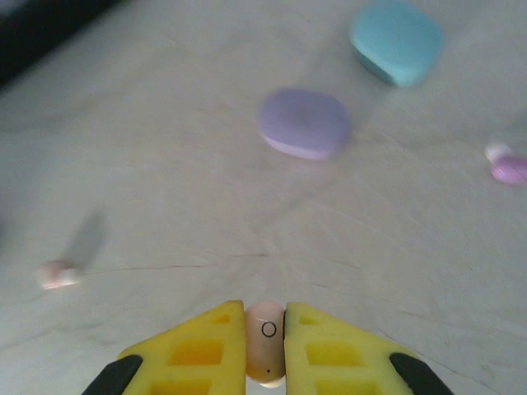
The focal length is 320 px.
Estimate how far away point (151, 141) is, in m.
0.257
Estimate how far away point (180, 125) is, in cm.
25.4
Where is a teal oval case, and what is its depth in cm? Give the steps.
Position in the image: (397, 41)
Edges: (356, 15), (431, 65)
Size in the image = √((431 - 356)² + (65 - 15)²) = 90 px
Actual size ≈ 6.0 cm
Depth = focal length × actual size / size in the image = 320 × 6.0 / 90 = 21.3 cm
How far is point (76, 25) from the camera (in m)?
0.294
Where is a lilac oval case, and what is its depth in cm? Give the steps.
Position in the image: (303, 123)
Edges: (260, 112), (348, 134)
Size in the image = √((348 - 260)² + (134 - 112)²) = 91 px
Actual size ≈ 5.8 cm
Depth = focal length × actual size / size in the image = 320 × 5.8 / 91 = 20.4 cm
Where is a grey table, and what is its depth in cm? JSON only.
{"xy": [206, 189], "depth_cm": 23.7}
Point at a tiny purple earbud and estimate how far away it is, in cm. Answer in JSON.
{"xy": [510, 169], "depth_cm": 18.4}
